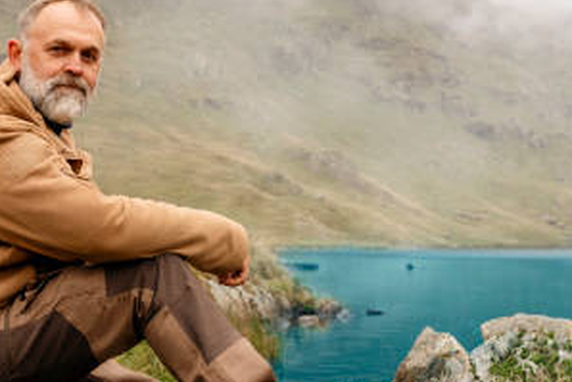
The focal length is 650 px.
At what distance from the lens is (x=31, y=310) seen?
3668 mm

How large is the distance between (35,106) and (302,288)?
34120 millimetres

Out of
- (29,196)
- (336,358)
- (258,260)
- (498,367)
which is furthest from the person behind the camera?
(258,260)

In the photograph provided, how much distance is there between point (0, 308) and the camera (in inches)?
149

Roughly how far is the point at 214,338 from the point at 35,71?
205 cm

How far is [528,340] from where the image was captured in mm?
5196

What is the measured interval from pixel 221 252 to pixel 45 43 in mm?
1757

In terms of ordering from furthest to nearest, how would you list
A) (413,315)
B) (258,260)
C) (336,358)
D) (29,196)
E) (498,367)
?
1. (413,315)
2. (258,260)
3. (336,358)
4. (498,367)
5. (29,196)

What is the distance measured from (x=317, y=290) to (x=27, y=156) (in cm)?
4696

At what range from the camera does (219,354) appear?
3.66m

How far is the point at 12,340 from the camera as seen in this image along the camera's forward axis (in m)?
3.66

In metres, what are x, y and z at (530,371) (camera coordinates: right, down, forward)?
(1.82, 1.33, 4.93)

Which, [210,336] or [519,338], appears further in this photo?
[519,338]

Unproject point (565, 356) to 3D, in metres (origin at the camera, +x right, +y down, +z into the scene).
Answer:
(2.07, 1.22, 4.92)

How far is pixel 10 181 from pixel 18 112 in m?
0.58

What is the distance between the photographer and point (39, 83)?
13.4 feet

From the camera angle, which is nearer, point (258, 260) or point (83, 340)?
point (83, 340)

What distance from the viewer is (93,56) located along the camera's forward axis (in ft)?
14.1

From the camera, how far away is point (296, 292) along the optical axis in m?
35.9

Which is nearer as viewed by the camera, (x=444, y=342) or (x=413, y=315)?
(x=444, y=342)

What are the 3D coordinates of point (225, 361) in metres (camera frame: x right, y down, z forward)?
(-0.34, 0.94, 3.65)

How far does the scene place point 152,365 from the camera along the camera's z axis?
382 inches

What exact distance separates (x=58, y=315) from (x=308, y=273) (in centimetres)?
6666
